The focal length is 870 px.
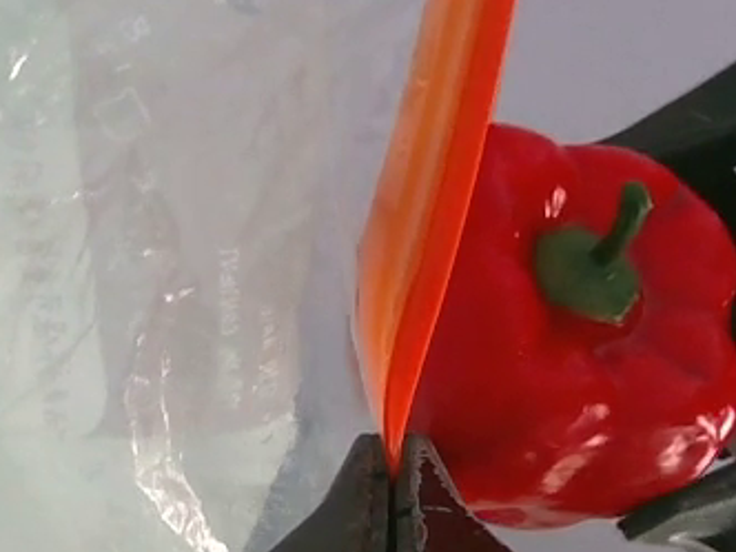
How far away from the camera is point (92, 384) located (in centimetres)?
32.2

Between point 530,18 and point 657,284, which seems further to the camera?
point 530,18

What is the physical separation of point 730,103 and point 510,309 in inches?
4.28

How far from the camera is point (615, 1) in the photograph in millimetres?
675

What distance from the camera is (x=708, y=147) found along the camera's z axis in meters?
0.215

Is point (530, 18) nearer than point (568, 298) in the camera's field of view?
No

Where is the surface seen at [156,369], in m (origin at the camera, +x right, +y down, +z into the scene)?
(-0.081, 0.036, 0.333)

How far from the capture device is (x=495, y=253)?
0.153 meters

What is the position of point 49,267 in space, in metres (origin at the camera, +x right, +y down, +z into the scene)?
(-0.113, -0.003, 0.313)

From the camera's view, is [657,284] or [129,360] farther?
[129,360]

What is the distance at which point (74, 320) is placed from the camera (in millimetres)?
318

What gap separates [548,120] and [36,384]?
1.689 feet

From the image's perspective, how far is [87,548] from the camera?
0.322 meters

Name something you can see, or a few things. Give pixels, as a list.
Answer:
- clear zip-top bag (21, 209)

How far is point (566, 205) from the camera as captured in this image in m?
0.162

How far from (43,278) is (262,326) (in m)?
0.083

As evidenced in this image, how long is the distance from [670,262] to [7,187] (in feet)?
0.750

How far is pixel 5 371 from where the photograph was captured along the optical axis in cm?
30.4
